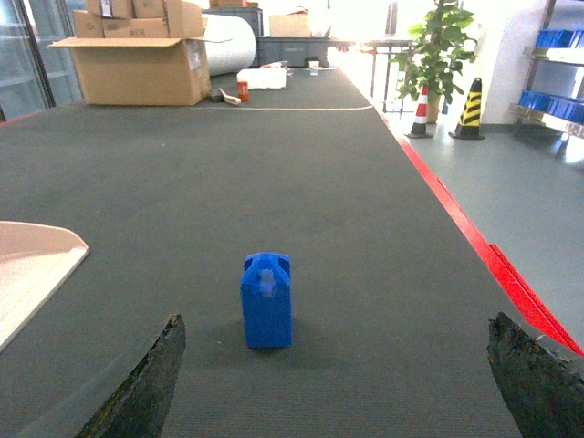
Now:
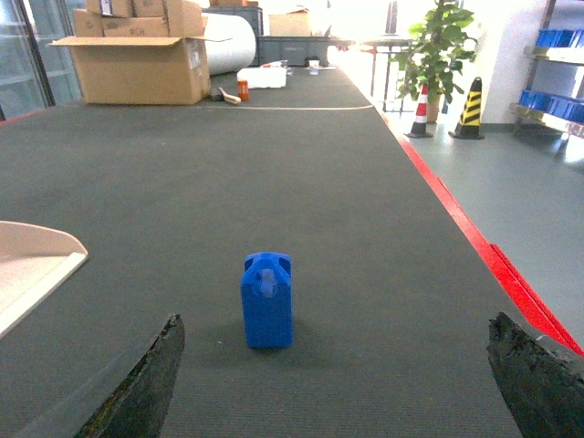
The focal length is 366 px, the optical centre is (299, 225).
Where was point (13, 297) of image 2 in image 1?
[13, 297]
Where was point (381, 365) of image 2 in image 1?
[381, 365]
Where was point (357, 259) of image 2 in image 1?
[356, 259]
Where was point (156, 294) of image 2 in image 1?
[156, 294]
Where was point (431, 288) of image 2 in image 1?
[430, 288]
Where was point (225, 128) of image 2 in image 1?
[225, 128]
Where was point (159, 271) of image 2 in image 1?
[159, 271]
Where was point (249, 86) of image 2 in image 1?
[249, 87]
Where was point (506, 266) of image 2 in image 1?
[506, 266]
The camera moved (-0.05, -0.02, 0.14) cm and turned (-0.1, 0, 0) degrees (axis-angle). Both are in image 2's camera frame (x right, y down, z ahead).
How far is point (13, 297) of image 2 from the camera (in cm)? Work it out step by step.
In image 1: (13, 297)
Lens distortion: small
Without the rotation = (13, 297) rotated by (0.1, 0, 0) degrees = (13, 296)
Parallax in y = 296 - 297 = -1 px, too small to triangulate
Depth by eye ~ 43.2 cm
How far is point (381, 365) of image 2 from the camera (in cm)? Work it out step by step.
In image 1: (381, 365)
Lens distortion: small
Without the rotation = (381, 365) rotated by (0.1, 0, 0) degrees = (381, 364)
Parallax in y = 364 - 365 = -1 px, too small to triangulate
Depth by eye ~ 34.7 cm
